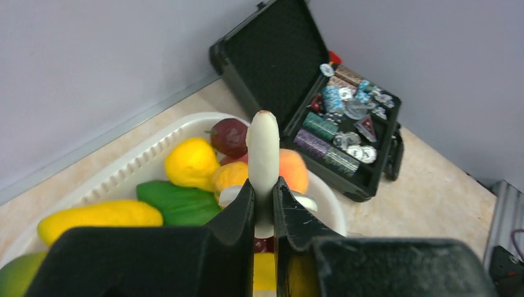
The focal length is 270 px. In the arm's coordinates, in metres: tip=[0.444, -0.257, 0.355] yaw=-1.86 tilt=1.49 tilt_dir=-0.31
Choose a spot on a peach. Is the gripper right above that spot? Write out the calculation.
Peach: pixel (293, 169)
Going straight down, the gripper lands at: (266, 183)
Gap right in the image ≈ 0.069 m
Gap up in the image ≈ 0.105 m
Image right, in the arm's axes = (cos(yaw), sin(yaw)) = (cos(-1.86), sin(-1.86)) = (-0.285, -0.958)
Image up, in the arm's axes = (-sin(yaw), cos(yaw)) = (0.958, -0.285)
Move = gap right × image right + gap up × image up = 0.069 × (-0.285, -0.958) + 0.105 × (0.958, -0.285) = (0.081, -0.096) m
New position = tip + move = (0.444, -0.257) + (0.081, -0.096) = (0.525, -0.353) m
Length of the move = √(0.081² + (-0.096)²) = 0.126 m
Lined up (within 0.02 m)? 0.126 ≥ 0.02, so no
